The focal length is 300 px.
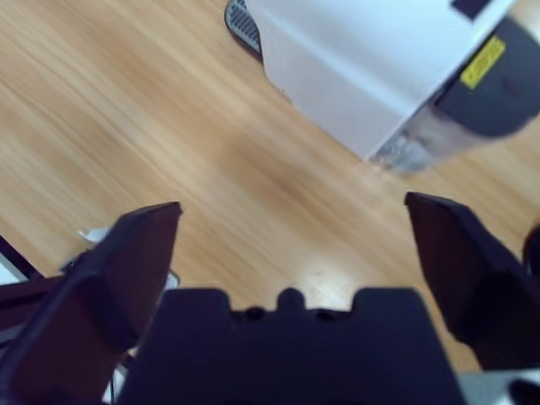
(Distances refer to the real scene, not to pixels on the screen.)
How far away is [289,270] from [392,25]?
0.275m

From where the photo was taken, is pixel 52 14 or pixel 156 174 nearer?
pixel 156 174

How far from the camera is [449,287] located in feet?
0.284

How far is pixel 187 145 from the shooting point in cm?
40.5

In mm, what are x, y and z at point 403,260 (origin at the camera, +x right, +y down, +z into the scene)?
(171, 74, 368)

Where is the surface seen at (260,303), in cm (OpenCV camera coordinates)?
(-1.1, 12.7, 37.1)

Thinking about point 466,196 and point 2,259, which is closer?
point 466,196

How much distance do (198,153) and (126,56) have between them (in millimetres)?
168

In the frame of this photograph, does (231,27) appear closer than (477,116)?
No

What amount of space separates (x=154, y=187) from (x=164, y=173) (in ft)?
0.073

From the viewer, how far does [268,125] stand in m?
0.402

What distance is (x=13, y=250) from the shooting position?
1.343 ft

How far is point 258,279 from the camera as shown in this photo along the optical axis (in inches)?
14.79

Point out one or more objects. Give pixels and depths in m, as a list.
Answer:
- yellow label [481, 61]: 0.223 m

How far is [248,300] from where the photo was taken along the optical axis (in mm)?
373

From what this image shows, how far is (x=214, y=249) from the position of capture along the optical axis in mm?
384

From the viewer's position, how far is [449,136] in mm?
238

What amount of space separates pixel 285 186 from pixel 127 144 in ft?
0.705
